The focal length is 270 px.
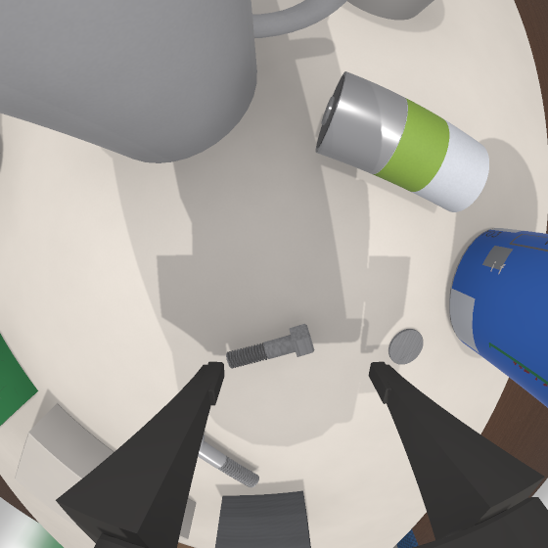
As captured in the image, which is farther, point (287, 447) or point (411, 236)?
point (287, 447)

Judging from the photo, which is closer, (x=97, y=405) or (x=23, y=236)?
(x=23, y=236)

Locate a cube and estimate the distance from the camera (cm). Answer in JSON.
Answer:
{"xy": [263, 522], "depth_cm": 12.1}

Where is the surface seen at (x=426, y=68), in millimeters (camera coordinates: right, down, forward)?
(75, -101, 93)

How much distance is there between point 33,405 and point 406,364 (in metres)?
0.252

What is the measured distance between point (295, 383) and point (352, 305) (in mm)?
46

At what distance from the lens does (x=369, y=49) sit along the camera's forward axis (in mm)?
92

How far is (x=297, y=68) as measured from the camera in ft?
0.311

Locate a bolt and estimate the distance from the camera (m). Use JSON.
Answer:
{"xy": [274, 347], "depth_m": 0.110}

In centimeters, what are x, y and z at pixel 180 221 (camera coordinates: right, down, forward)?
(-3.9, -2.2, 10.8)

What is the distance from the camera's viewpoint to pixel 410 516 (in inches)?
6.40

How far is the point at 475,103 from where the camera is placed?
0.316ft

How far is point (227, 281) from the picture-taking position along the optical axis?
113 mm

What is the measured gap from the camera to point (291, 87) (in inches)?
3.82

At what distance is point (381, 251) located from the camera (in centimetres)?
11.2

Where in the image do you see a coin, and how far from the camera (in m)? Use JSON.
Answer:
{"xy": [405, 346], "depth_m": 0.119}

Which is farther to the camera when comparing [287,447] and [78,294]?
[287,447]

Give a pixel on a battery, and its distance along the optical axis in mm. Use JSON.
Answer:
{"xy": [402, 144], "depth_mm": 73}

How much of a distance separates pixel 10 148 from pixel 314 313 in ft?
0.648

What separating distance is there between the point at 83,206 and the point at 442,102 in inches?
7.09

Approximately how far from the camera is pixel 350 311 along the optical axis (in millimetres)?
117
